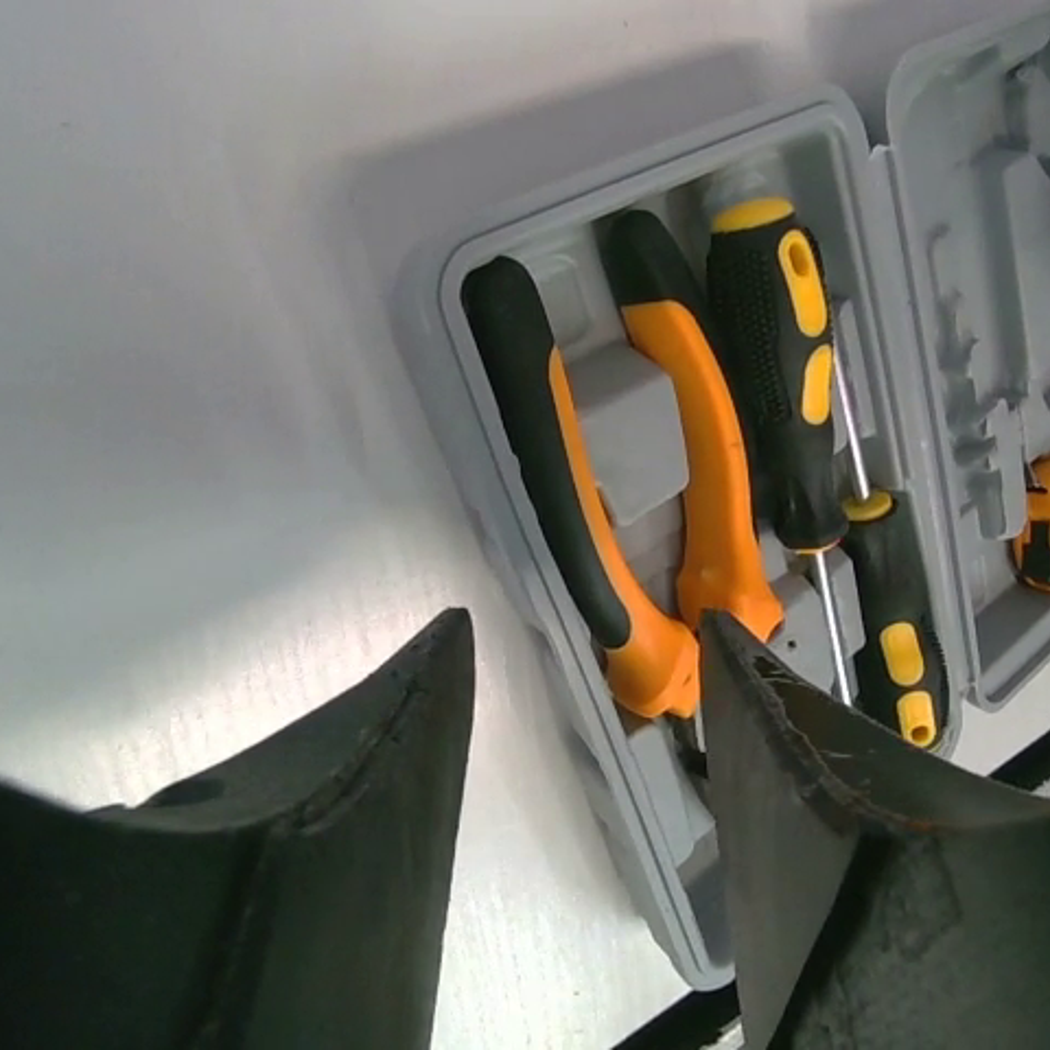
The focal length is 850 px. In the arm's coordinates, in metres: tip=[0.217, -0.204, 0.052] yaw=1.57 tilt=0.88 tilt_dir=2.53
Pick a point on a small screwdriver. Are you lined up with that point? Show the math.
Small screwdriver: at (762, 263)
Going straight down, the gripper lands at: (517, 602)
Error right in the image: about 0.055 m
Error up in the image: about 0.067 m
Image right, in the arm's axes = (cos(yaw), sin(yaw)) = (cos(1.57), sin(1.57)) = (0.001, 1.000)
Image up, in the arm's axes = (-sin(yaw), cos(yaw)) = (-1.000, 0.001)
Move = error right * image right + error up * image up = 0.055 * (0.001, 1.000) + 0.067 * (-1.000, 0.001) = (-0.067, 0.055) m
New position = tip + move = (0.217, -0.204) + (-0.067, 0.055) = (0.150, -0.149) m
Distance to move = sqrt((-0.067)^2 + 0.055^2) = 0.087 m
Lined up (within 0.02 m)? 0.087 >= 0.02, so no
